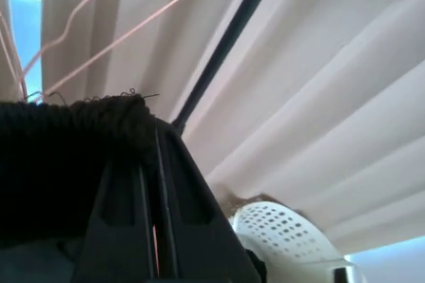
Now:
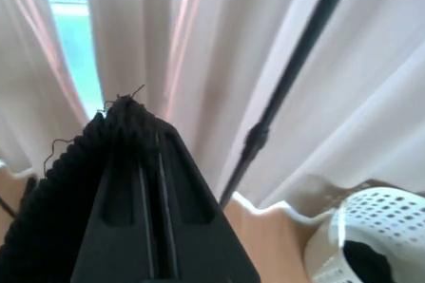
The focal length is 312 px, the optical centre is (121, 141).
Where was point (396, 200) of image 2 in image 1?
[279, 215]
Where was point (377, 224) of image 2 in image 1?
[263, 235]
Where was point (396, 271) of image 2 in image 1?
[269, 275]
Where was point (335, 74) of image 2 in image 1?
[248, 95]
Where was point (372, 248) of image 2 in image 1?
[256, 255]
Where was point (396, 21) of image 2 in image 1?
[295, 59]
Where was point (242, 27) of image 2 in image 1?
[180, 35]
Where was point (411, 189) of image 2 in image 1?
[290, 206]
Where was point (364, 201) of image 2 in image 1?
[256, 213]
